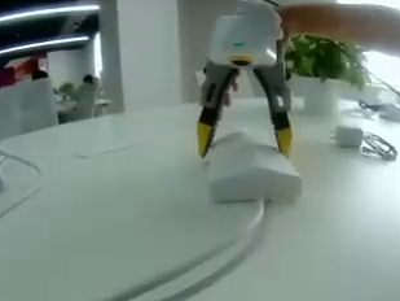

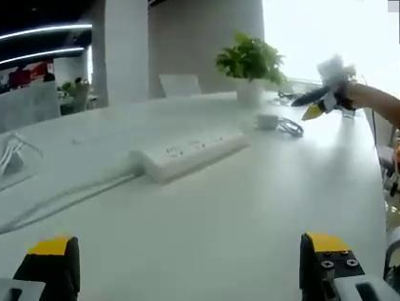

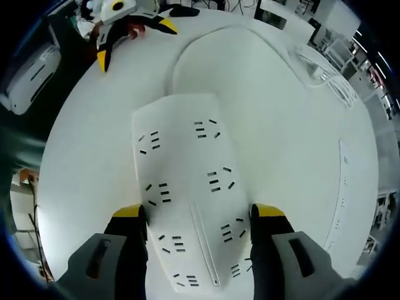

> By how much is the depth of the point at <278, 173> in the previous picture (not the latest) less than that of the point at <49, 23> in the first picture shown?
342.7 cm
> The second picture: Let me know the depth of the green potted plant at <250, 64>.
Approx. 86.9 cm
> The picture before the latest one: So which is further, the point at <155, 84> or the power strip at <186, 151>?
The point at <155, 84>
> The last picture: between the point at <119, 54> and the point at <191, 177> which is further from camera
The point at <119, 54>
